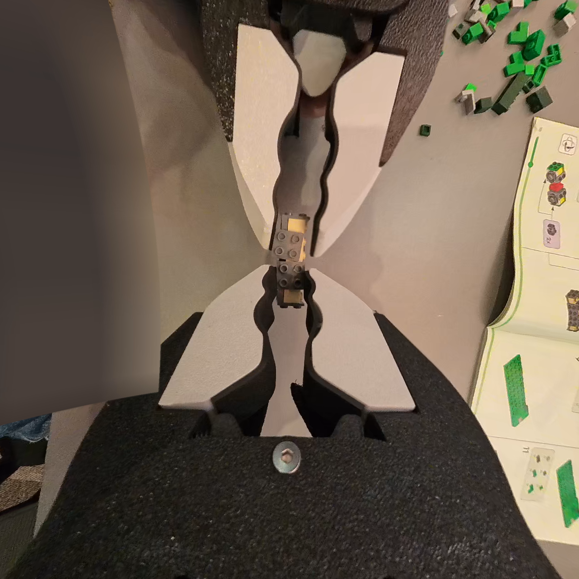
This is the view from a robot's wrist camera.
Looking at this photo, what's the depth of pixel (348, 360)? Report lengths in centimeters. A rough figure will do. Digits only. 8
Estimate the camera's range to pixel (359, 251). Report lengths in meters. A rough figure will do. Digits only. 0.21
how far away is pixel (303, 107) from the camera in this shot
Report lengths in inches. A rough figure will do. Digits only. 6
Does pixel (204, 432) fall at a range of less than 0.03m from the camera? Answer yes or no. no
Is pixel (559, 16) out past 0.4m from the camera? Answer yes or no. no
